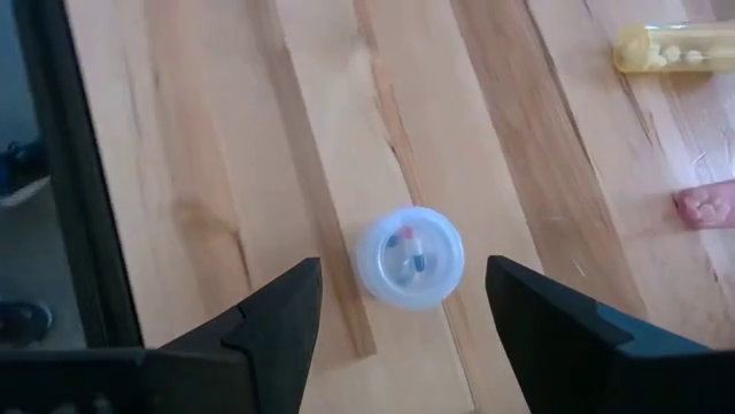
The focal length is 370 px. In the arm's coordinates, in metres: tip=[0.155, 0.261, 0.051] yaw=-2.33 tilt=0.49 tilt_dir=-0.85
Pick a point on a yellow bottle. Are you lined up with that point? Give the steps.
Yellow bottle: at (670, 47)
Going straight down, the gripper lands at: (391, 264)
Gap right in the image ≈ 0.151 m
Gap up in the image ≈ 0.113 m
Image right, in the arm's axes = (cos(yaw), sin(yaw)) = (cos(-2.33), sin(-2.33)) = (-0.688, -0.725)
Image up, in the arm's axes = (-sin(yaw), cos(yaw)) = (0.725, -0.688)
Move = gap right · image right + gap up · image up = 0.151 · (-0.688, -0.725) + 0.113 · (0.725, -0.688) = (-0.022, -0.187) m
New position = tip + move = (0.155, 0.261) + (-0.022, -0.187) = (0.133, 0.074) m
Length of the move = √((-0.022)² + (-0.187)²) = 0.188 m
Lined up (within 0.02 m)? 0.188 ≥ 0.02, so no
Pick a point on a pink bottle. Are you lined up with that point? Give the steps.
Pink bottle: at (705, 201)
Going straight down, the gripper lands at: (391, 264)
Gap right in the image ≈ 0.162 m
Gap up in the image ≈ 0.030 m
Image right, in the arm's axes = (cos(yaw), sin(yaw)) = (cos(-2.33), sin(-2.33)) = (-0.688, -0.725)
Image up, in the arm's axes = (-sin(yaw), cos(yaw)) = (0.725, -0.688)
Move = gap right · image right + gap up · image up = 0.162 · (-0.688, -0.725) + 0.030 · (0.725, -0.688) = (-0.090, -0.138) m
New position = tip + move = (0.155, 0.261) + (-0.090, -0.138) = (0.065, 0.123) m
Length of the move = √((-0.090)² + (-0.138)²) = 0.165 m
Lined up (within 0.02 m)? 0.165 ≥ 0.02, so no
